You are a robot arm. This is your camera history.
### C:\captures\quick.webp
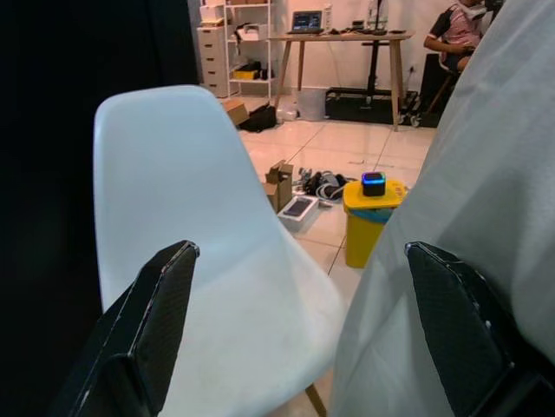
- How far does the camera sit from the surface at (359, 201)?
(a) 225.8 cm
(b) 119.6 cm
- b
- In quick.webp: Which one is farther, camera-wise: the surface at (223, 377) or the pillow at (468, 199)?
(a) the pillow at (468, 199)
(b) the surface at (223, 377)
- b
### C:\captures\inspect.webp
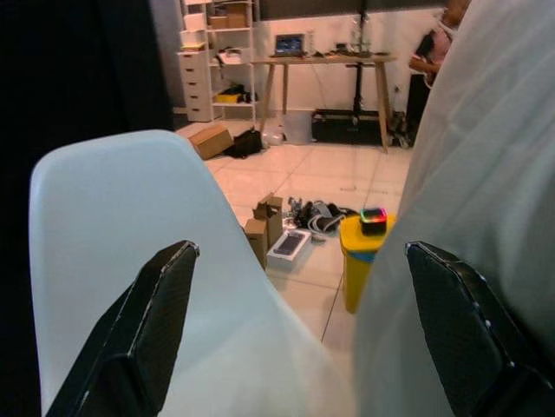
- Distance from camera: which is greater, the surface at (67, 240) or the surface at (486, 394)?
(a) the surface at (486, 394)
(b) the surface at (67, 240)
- b
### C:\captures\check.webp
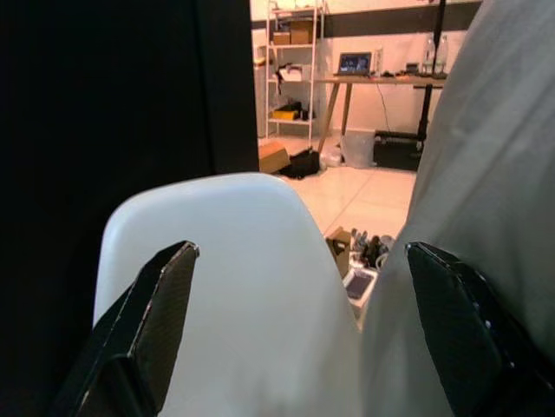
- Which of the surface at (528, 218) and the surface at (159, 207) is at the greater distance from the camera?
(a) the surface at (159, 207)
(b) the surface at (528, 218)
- a
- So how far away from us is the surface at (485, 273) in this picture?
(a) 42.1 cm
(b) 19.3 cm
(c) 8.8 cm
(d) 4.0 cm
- c
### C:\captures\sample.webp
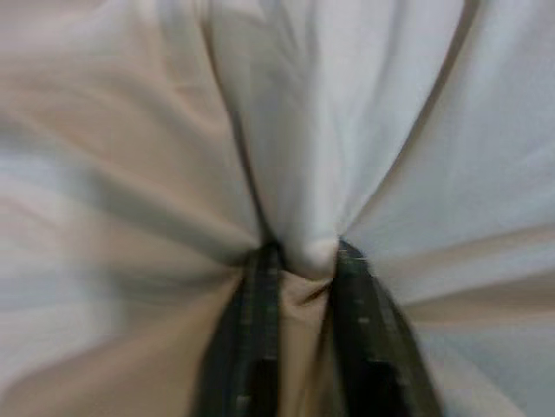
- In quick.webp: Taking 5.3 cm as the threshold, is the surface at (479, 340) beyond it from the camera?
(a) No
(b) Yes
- b
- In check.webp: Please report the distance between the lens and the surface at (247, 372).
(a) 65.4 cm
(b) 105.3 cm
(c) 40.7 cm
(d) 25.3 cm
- c
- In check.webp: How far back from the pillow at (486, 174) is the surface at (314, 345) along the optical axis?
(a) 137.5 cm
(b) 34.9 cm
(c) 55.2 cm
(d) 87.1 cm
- b
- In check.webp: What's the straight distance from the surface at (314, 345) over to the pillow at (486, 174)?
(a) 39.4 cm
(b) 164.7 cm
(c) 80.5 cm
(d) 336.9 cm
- a
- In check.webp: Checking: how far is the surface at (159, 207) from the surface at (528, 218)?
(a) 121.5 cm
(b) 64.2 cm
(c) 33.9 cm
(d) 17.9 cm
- c
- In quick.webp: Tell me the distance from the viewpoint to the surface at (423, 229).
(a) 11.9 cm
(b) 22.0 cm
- a
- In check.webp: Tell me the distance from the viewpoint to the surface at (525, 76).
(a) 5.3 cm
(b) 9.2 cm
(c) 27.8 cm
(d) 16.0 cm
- b
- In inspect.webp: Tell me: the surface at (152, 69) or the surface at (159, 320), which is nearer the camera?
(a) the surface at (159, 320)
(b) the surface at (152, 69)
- a
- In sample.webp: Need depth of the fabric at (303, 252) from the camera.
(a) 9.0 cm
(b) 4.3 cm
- a
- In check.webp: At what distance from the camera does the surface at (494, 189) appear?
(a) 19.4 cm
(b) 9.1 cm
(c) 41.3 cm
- b
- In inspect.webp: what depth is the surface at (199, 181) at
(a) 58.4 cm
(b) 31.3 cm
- a
